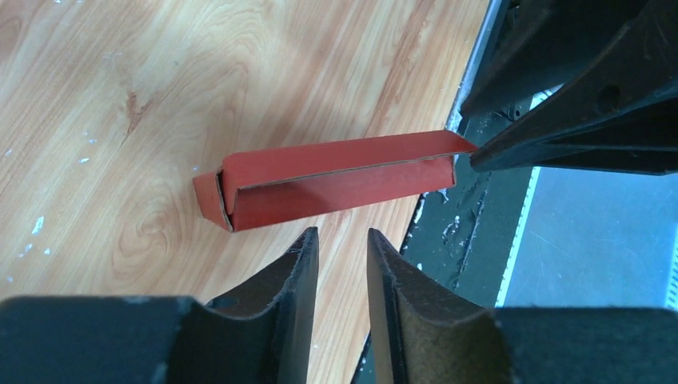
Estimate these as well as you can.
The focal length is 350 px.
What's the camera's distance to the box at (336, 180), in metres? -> The camera is 0.155 m from the box at (336, 180).
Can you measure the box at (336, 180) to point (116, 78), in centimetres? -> Straight line: 13.8 cm.
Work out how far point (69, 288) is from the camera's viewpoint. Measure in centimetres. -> That's 17.4 cm.
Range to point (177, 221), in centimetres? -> It's 20.0 cm away.
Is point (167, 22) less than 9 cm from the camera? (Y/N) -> N
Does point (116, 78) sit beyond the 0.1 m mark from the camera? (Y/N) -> Y
